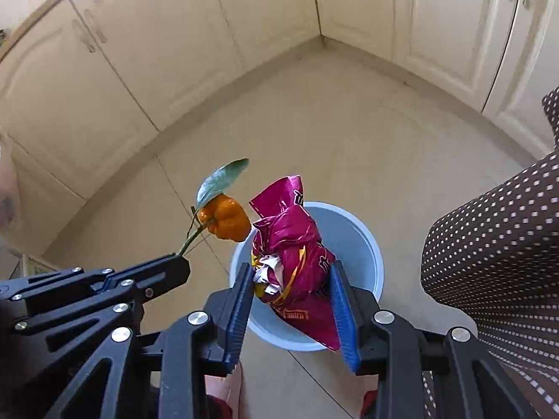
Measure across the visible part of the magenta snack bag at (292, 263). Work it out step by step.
Real size ≈ 3.6 cm
Edge pixels: (253, 266), (332, 262)
Size in pixels = √((332 − 253)² + (266 − 262)²) = 79 px
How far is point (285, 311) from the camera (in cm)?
11.0
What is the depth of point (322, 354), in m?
0.527
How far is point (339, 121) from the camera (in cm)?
85.4
